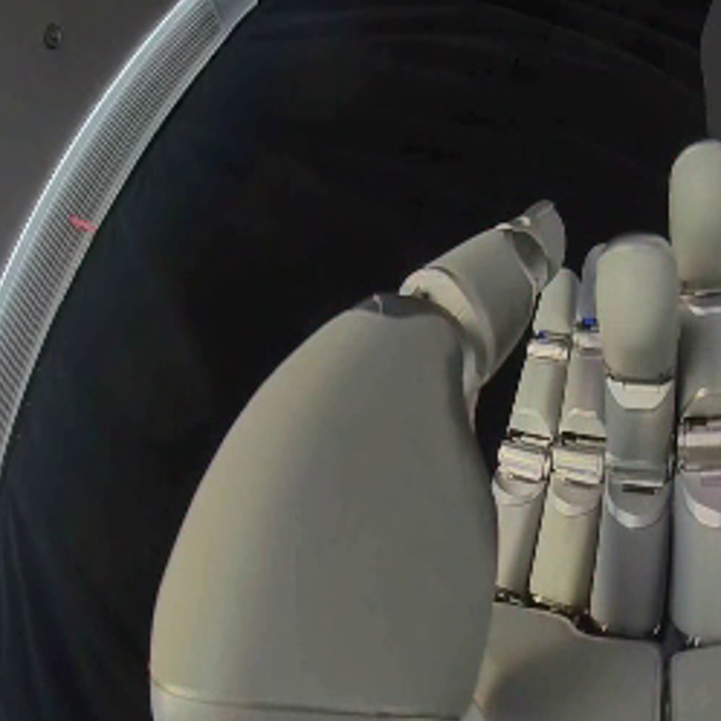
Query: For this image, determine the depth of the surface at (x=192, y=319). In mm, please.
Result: roughly 905 mm
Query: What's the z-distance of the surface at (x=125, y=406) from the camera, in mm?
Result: roughly 908 mm
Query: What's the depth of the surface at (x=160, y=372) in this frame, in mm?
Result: roughly 899 mm
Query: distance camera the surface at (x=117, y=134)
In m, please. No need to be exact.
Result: roughly 1.21 m
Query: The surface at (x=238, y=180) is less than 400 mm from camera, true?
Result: no
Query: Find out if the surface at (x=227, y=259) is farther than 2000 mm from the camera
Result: no
